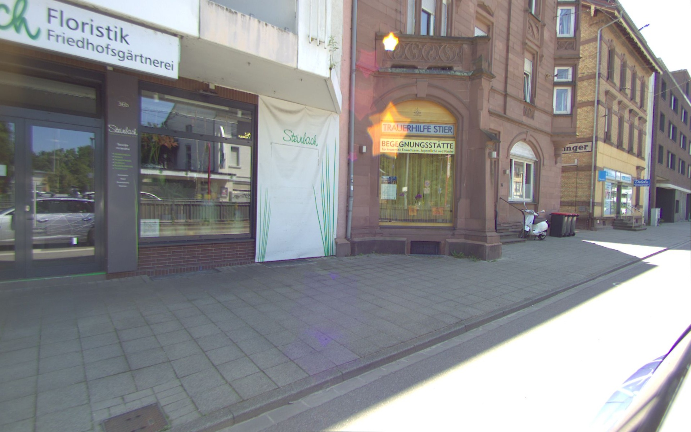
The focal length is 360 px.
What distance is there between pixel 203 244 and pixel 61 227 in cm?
317

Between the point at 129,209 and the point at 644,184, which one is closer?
the point at 129,209

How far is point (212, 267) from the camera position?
662 centimetres

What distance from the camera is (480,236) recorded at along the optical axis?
356 inches

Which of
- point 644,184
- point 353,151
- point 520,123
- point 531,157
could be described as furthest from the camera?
point 644,184

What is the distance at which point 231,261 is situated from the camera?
22.6ft

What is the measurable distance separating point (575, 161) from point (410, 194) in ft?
58.1

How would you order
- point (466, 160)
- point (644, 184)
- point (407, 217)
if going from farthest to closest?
point (644, 184) → point (407, 217) → point (466, 160)

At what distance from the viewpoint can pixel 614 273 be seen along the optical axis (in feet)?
27.1

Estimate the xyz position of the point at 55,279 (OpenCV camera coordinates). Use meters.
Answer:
(-4.10, 0.93, 5.13)

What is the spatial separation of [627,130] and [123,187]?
30.8 m

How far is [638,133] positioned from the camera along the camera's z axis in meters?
27.2

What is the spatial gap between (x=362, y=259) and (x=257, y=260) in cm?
232

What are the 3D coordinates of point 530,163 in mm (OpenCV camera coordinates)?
(8602, -2088, 16232)

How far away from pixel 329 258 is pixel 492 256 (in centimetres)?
413

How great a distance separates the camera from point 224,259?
22.3 ft

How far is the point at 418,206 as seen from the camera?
400 inches

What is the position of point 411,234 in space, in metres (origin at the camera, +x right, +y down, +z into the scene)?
(1.84, 0.56, 9.30)

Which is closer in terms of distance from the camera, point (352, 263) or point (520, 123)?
point (352, 263)

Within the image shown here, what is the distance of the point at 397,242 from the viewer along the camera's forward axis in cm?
912

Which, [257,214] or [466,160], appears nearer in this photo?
[257,214]

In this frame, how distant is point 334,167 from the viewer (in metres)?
8.40

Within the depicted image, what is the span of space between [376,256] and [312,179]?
2343 mm
